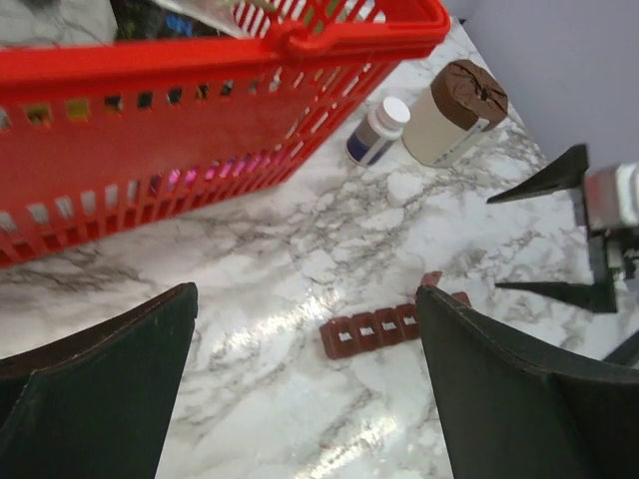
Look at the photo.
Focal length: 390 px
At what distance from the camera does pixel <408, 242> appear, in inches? 19.8 inches
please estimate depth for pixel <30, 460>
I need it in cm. 6.8 centimeters
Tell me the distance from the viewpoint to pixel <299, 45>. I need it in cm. 19.2 centimeters
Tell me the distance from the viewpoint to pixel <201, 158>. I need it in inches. 11.2 inches
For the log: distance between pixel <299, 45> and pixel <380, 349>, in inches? 12.7 inches
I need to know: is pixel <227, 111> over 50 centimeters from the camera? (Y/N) N
